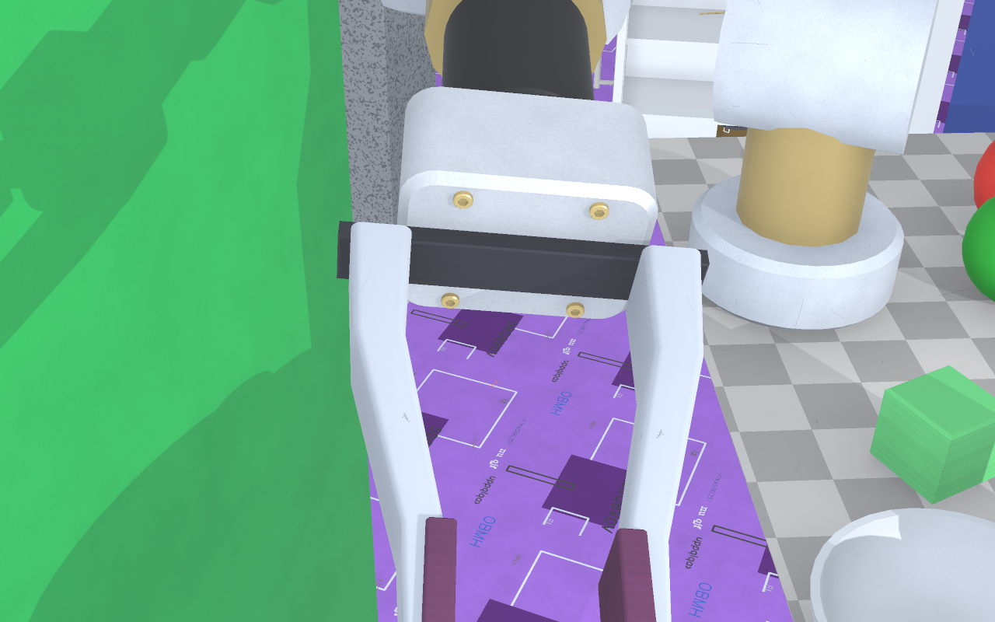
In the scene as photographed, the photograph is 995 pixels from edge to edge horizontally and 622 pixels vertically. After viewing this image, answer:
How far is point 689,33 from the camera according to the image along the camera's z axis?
239.1 centimetres

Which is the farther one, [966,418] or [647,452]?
[966,418]

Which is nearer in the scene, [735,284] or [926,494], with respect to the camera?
[926,494]

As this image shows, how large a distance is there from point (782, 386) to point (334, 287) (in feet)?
1.001

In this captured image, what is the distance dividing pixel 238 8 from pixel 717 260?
250 millimetres

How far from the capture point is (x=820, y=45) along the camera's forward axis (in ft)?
1.592

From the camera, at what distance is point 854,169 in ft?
1.718

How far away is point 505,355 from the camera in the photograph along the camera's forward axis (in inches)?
80.84

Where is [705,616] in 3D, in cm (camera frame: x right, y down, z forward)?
(27.2, 40.1, 158.3)

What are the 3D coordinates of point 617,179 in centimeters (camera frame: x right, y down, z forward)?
(3.0, -3.3, 30.0)

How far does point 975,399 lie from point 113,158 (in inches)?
14.04

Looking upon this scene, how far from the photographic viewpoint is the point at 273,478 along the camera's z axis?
0.705 meters

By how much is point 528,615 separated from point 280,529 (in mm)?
909

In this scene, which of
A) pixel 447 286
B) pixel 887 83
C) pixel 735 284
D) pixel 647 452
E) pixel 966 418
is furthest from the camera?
pixel 735 284

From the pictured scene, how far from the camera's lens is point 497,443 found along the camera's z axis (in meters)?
1.865

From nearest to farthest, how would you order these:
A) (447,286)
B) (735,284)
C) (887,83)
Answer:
1. (447,286)
2. (887,83)
3. (735,284)

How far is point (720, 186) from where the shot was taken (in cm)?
58.7

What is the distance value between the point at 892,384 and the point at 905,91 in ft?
0.408

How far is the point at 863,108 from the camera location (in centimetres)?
49.0

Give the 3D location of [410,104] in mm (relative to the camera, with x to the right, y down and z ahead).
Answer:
(-23, -54, 318)

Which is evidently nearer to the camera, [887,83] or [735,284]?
[887,83]

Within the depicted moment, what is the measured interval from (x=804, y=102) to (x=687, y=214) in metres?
0.144

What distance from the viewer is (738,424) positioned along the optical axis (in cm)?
49.3
